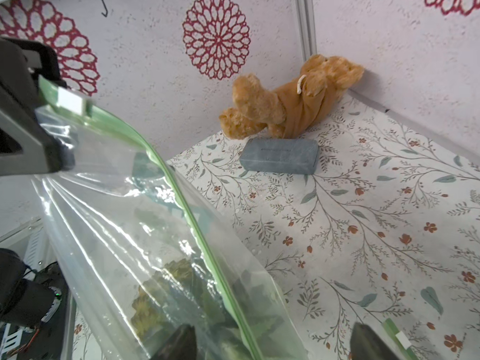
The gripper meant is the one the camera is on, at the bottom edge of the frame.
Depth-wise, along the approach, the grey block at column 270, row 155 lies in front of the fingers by 41.7 centimetres.
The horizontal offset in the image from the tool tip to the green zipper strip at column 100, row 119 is 8.3 centimetres to the left.
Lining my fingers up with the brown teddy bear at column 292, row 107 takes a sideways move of 3.2 centimetres to the right.
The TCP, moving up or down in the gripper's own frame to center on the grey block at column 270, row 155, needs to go 4.8 centimetres down.
